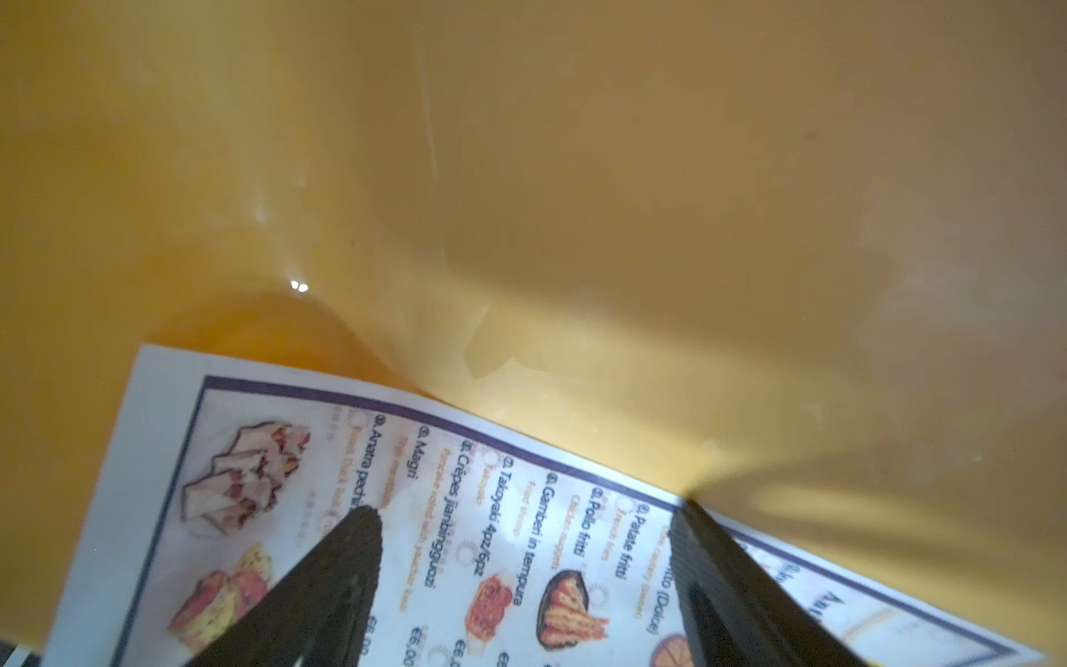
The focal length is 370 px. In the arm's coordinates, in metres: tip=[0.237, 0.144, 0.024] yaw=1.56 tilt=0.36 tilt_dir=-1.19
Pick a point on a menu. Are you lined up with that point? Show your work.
Menu: pixel (528, 557)
Spot straight below the gripper: (530, 526)
Error right in the picture ≈ 0.000 m
Error up in the picture ≈ -0.009 m
Picture right, in the arm's axes = (cos(yaw), sin(yaw)) = (cos(1.56), sin(1.56)) = (0.011, 1.000)
Picture up, in the arm's axes = (-sin(yaw), cos(yaw)) = (-1.000, 0.011)
Move = error right × picture right + error up × picture up = 0.000 × (0.011, 1.000) + (-0.009) × (-1.000, 0.011) = (0.009, 0.000) m
Target = tip + move = (0.237, 0.144) + (0.009, 0.000) = (0.246, 0.144) m
Length of the move = √(0.009² + 0.000²) = 0.009 m
Lined up (within 0.02 m)? 0.009 < 0.02, so yes
